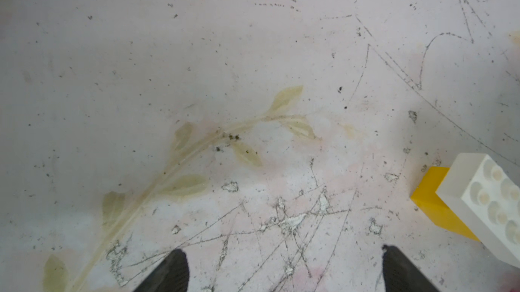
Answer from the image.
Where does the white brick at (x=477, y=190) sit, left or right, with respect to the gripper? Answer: Right, judging by the image.
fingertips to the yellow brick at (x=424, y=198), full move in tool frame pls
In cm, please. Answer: The hand-frame displacement from the fingertips to the yellow brick at (x=424, y=198) is 10.3 cm to the right, 4.6 cm down and 8.1 cm forward.
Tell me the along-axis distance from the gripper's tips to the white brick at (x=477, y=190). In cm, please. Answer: About 4.8 cm along the axis.
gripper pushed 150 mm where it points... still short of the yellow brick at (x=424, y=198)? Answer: No
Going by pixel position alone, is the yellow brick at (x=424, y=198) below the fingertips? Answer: No.
